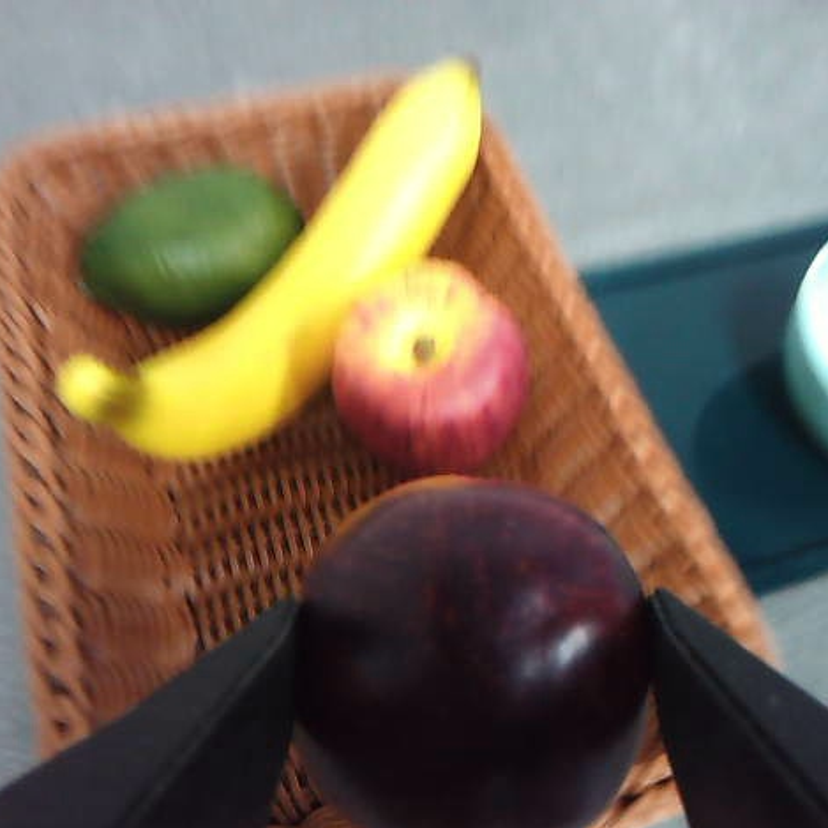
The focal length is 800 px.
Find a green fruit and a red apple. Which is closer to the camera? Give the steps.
Green fruit: pixel (191, 239), depth ≈ 29.5 cm
Red apple: pixel (431, 362), depth ≈ 26.3 cm
Depths: 26.3 < 29.5
Closer: red apple
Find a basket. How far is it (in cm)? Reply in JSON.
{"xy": [60, 532], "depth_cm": 23.6}
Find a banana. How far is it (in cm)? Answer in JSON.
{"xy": [308, 285], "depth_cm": 29.5}
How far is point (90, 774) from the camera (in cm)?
7.7
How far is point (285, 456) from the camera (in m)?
0.312
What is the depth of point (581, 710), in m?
0.101
